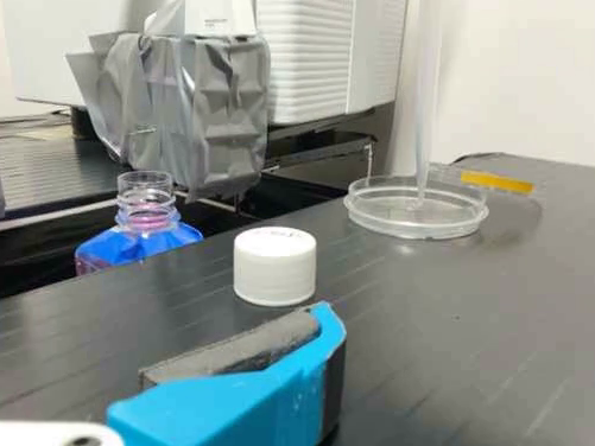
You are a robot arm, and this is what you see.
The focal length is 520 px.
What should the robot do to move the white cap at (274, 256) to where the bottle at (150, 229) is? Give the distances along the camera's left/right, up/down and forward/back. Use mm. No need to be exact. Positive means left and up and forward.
+75, +17, +84
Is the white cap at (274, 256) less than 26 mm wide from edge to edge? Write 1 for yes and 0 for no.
0
